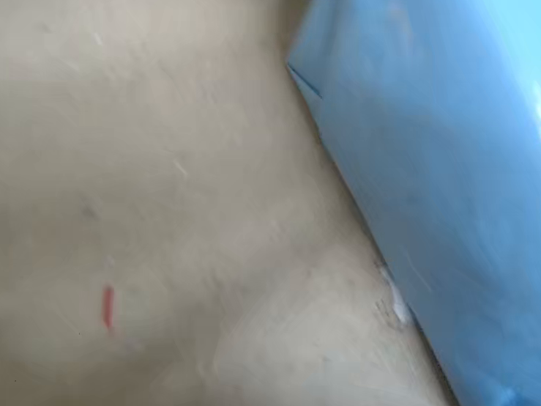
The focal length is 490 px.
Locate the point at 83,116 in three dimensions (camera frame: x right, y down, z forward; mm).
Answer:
(-46, -21, 140)

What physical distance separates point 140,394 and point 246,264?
0.04 meters

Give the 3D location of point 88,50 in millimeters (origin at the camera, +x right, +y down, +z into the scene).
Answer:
(-46, -39, 143)

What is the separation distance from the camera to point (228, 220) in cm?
14.8

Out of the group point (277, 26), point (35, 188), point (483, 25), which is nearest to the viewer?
point (483, 25)

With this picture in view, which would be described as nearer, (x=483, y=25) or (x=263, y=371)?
(x=483, y=25)

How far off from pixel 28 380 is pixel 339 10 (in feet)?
0.35

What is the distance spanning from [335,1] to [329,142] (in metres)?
0.05

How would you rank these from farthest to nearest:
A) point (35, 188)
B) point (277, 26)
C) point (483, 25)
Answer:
point (277, 26) > point (35, 188) > point (483, 25)

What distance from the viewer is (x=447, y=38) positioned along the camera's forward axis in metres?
0.10

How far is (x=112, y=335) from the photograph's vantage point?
135mm

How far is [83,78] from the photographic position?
0.465 ft

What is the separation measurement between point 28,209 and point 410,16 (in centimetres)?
10.0

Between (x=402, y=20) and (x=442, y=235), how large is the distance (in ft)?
0.17

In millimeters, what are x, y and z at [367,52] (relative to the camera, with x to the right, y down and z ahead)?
(24, -35, 118)

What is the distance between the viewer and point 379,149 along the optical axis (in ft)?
0.43

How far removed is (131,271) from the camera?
13.8cm

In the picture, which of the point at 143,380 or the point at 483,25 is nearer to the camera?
the point at 483,25

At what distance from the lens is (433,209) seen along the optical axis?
4.78 inches

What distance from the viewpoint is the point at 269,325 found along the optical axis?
0.15 m

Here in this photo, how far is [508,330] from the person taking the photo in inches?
4.59

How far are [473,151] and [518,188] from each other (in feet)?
0.04
